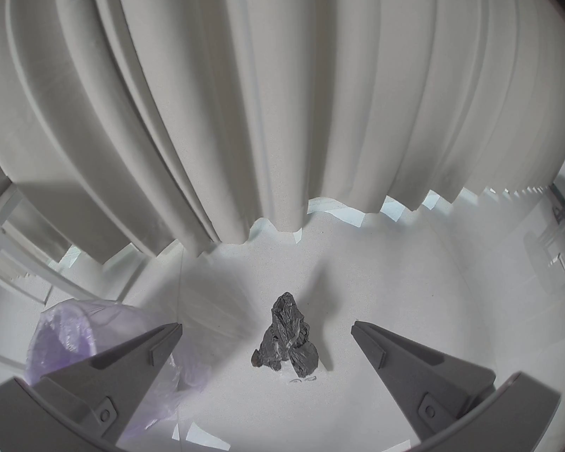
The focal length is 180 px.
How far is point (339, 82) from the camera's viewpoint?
10.53 inches

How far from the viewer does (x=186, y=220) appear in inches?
14.18

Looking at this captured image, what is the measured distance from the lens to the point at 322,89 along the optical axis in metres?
0.279

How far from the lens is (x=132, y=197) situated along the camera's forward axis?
0.332m

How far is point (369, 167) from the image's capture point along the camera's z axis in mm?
396

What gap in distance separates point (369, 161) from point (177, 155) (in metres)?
0.391

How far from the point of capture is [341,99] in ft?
0.956

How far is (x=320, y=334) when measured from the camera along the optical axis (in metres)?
0.345

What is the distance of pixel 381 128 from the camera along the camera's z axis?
0.321m

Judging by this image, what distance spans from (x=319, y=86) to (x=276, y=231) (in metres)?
0.365

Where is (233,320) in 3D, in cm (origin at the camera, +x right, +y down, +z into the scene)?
(-10.8, 21.3, 37.3)

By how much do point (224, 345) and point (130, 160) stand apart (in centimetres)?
40.3

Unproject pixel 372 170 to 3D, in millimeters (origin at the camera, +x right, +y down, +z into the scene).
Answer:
(210, -127, 397)

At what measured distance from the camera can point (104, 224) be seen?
39.3 cm

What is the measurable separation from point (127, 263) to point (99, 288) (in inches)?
5.31

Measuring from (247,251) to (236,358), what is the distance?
0.268m

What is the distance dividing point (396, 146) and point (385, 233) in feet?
0.822

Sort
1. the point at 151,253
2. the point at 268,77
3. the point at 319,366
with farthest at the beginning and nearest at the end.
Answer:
the point at 151,253
the point at 319,366
the point at 268,77

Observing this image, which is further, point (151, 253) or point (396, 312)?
point (151, 253)

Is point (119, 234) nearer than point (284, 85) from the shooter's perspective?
No

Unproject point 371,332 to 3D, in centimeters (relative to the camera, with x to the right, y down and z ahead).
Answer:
(4.4, 5.0, 7.6)

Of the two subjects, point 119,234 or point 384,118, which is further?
point 119,234

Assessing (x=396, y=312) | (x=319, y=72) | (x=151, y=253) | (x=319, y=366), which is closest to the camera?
(x=319, y=72)
